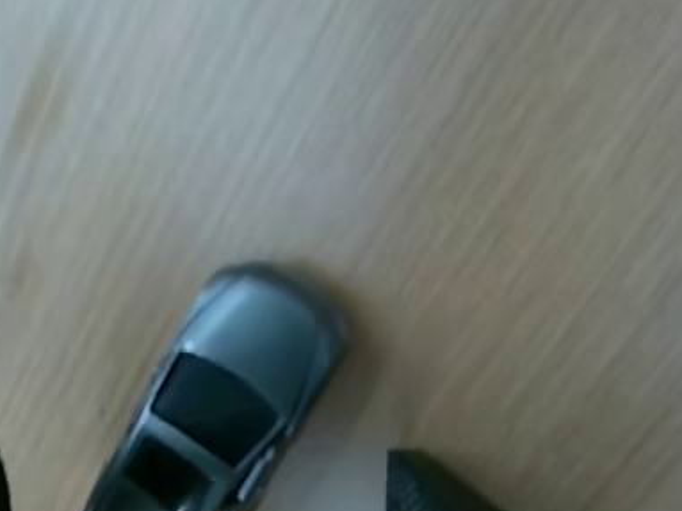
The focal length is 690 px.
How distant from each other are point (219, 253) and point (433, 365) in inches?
1.66

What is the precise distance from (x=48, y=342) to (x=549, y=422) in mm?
96

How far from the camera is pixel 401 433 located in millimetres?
117

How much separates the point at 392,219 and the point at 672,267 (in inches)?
1.63

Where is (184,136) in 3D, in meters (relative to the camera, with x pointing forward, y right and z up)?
(0.123, -0.028, 0.021)

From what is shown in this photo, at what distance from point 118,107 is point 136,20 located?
1.6 centimetres

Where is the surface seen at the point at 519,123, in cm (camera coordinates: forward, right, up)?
(10.7, 2.6, 2.0)

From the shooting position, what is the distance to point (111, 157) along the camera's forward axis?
128 millimetres

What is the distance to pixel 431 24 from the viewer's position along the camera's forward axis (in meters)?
0.109

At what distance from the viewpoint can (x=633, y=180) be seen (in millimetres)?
104

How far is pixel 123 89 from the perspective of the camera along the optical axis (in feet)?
0.412

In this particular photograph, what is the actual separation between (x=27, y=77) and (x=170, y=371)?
6.8 cm

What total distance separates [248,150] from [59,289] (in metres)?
0.049

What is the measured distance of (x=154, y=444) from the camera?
0.105m

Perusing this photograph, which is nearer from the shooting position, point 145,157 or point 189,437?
point 189,437

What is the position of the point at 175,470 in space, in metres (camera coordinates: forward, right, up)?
(0.104, -0.026, -0.034)

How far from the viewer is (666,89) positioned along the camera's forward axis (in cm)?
10.2

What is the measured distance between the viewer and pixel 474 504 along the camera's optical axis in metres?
0.092

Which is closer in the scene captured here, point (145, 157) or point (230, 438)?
point (230, 438)

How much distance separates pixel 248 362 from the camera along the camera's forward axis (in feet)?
0.343
